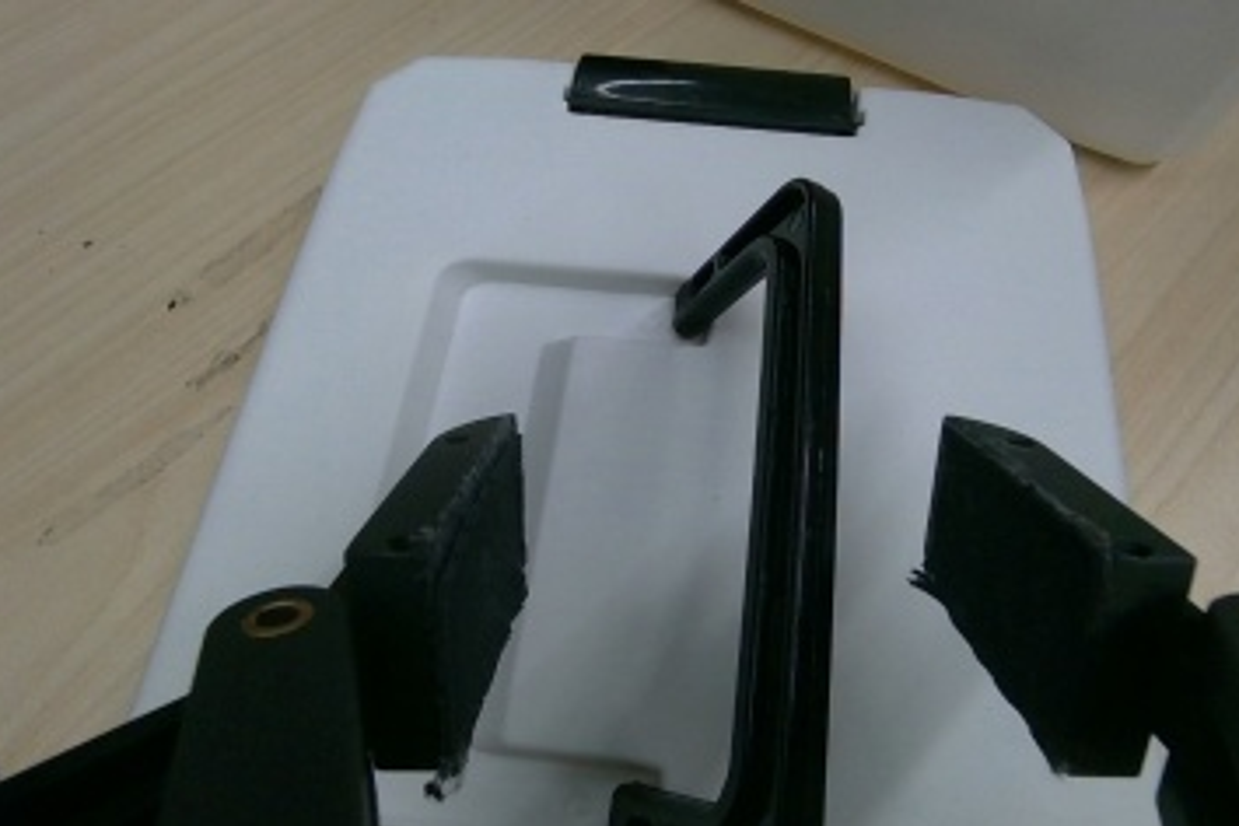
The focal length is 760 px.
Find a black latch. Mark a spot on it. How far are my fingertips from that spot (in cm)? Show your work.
Where the fingertips would meet: at (726, 470), depth ≈ 11.4 cm
Black latch: at (715, 92), depth ≈ 18.1 cm
Ahead = object depth - fingertip depth = 18.1 - 11.4 = 6.7 cm
Right of the fingertips ≈ 0.3 cm
Down from the fingertips ≈ -8.6 cm
Straight-line distance = √(ahead² + right² + down²) = √(6.7² + 0.3² + (-8.6)²) = 10.9 cm
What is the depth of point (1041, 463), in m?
0.086
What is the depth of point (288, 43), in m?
0.231
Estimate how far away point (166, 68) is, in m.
0.228
